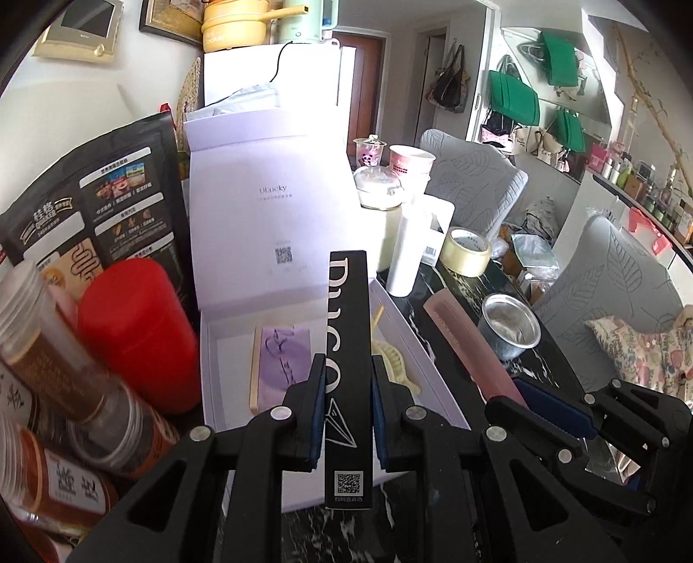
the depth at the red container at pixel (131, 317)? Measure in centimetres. 15.1 centimeters.
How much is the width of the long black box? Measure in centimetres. 1.8 centimeters.
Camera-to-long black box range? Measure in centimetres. 10.4 centimeters.
